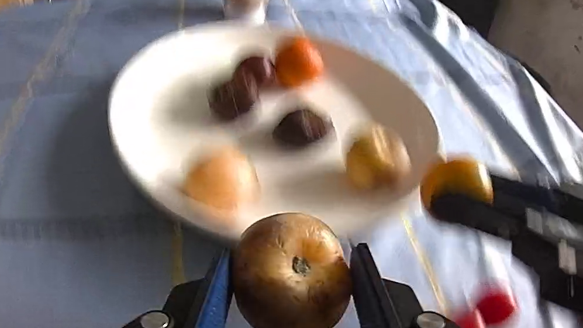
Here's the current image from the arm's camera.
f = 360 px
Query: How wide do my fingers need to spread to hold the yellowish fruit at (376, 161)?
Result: Looks like 1.7 inches.
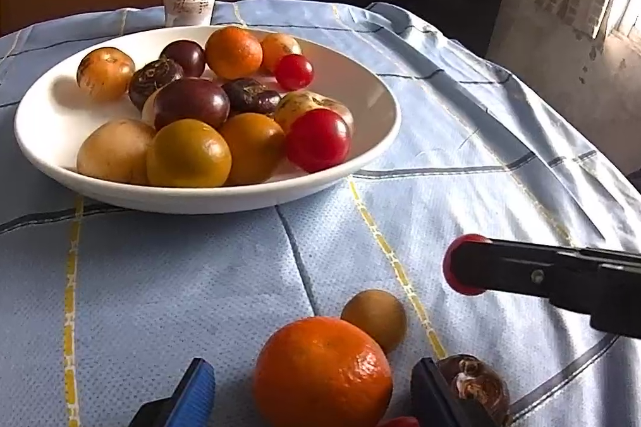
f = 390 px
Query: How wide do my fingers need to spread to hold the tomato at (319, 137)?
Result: Looks like 1.2 inches.
